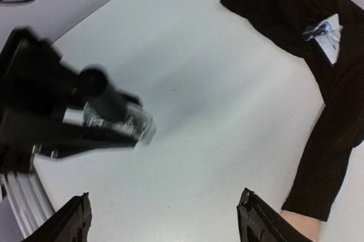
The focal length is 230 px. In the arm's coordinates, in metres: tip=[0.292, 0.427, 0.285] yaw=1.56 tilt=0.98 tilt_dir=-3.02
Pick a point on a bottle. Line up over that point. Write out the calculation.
Bottle: pixel (120, 118)
Spot straight below the gripper: (200, 205)
Error right in the image ≈ -0.027 m
Error up in the image ≈ 0.045 m
Image right, in the arm's axes = (cos(yaw), sin(yaw)) = (cos(1.56), sin(1.56)) = (0.011, 1.000)
Image up, in the arm's axes = (-sin(yaw), cos(yaw)) = (-1.000, 0.011)
Move = error right × image right + error up × image up = -0.027 × (0.011, 1.000) + 0.045 × (-1.000, 0.011) = (-0.045, -0.027) m
New position = tip + move = (0.292, 0.427) + (-0.045, -0.027) = (0.247, 0.400) m
Length of the move = √((-0.045)² + (-0.027)²) = 0.052 m
Lined up already (within 0.02 m)? 0.052 ≥ 0.02, so no
